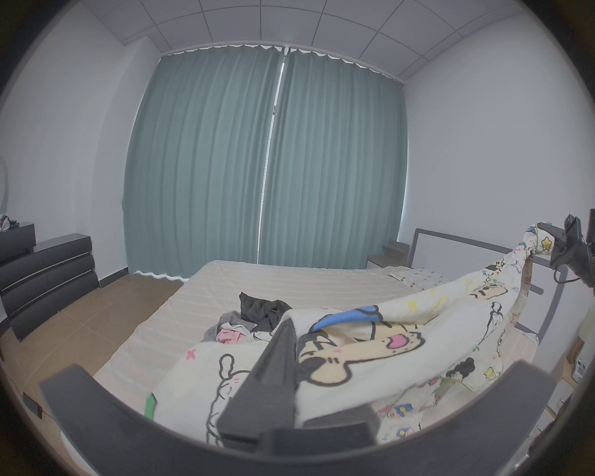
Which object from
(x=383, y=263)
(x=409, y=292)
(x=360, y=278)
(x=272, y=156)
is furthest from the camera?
(x=383, y=263)

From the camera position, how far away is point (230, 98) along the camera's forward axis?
1263 mm

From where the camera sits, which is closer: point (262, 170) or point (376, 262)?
point (262, 170)

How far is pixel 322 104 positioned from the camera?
1.397m

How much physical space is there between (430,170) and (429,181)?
11.4cm

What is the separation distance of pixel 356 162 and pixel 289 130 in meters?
0.771

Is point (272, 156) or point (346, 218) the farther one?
point (346, 218)

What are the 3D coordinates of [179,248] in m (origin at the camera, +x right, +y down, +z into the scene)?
(-1.280, 0.108, 1.511)

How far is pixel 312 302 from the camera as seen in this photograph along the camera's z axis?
32.72 inches

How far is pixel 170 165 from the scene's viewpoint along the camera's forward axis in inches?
52.18

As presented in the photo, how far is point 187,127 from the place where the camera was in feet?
4.170

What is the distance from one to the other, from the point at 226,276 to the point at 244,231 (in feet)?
2.061

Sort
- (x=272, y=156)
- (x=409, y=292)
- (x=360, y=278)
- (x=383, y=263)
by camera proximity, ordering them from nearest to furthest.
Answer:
(x=409, y=292), (x=360, y=278), (x=272, y=156), (x=383, y=263)

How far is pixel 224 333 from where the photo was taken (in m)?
0.397

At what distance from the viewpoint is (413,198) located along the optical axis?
1555 millimetres

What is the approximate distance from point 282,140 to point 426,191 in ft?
5.212

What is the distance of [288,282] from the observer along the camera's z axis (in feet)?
3.475

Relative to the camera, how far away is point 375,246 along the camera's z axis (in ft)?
6.046

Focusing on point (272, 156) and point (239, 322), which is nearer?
point (239, 322)

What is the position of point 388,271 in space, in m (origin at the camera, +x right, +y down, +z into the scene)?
(0.866, 0.314, 1.374)

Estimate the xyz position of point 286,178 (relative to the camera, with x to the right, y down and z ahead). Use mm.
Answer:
(-96, -585, 1511)

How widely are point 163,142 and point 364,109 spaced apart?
2274mm

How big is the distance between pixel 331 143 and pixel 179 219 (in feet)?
5.791
